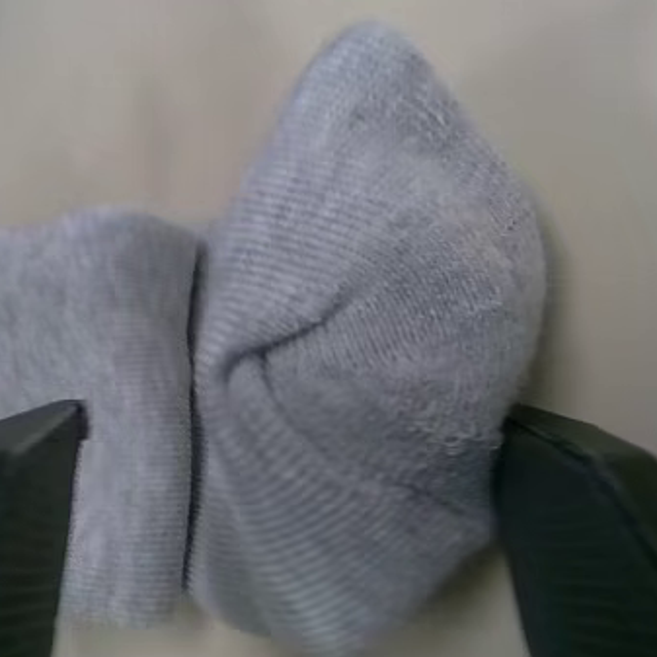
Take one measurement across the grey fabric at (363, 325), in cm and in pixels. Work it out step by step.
True size ≈ 7.9 cm
Edges: (289, 643), (425, 62)
Apparent size = sqrt((425 - 289)^2 + (643 - 62)^2) = 597 px
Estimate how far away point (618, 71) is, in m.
0.092
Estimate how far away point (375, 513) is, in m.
0.093
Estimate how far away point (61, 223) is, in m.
0.126
